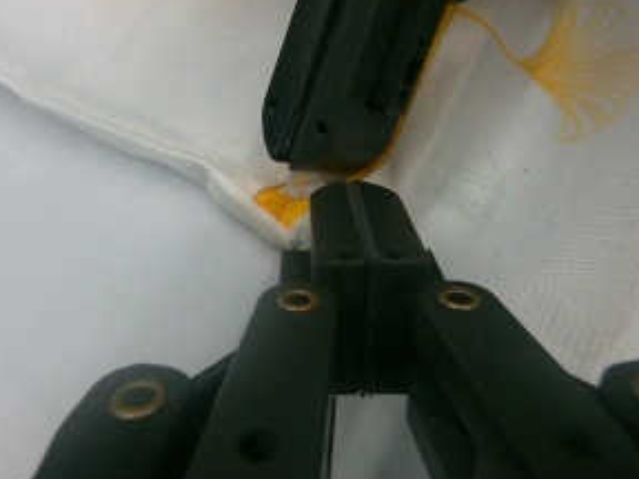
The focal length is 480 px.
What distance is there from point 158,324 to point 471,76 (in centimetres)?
10.5

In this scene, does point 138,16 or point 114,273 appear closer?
point 114,273

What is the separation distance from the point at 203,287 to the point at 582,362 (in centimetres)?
8.5

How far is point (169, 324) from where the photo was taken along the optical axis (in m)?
0.111

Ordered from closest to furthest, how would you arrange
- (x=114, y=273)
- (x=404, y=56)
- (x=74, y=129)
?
(x=404, y=56), (x=114, y=273), (x=74, y=129)

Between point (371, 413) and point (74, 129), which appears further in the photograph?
point (74, 129)

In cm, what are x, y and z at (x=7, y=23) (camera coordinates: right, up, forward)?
(-10.0, 6.9, 15.3)

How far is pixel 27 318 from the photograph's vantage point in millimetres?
115

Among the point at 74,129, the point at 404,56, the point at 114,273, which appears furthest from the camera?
the point at 74,129

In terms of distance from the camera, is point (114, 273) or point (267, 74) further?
point (267, 74)

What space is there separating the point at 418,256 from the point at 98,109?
0.114 m

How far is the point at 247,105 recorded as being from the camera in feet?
0.445

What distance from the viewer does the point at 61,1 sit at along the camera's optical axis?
0.155 m

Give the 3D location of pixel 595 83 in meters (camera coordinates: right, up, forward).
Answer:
(0.074, 0.042, 0.128)

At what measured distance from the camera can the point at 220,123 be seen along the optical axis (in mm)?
134

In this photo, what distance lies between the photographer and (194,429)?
0.158 ft

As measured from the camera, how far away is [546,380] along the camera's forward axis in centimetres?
4.5

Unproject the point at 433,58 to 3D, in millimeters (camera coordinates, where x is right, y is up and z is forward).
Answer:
(32, 51, 136)

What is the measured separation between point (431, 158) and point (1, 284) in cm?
11.3

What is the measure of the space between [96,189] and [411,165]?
84mm

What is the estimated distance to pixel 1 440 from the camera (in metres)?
0.102

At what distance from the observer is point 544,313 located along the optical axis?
0.343 feet
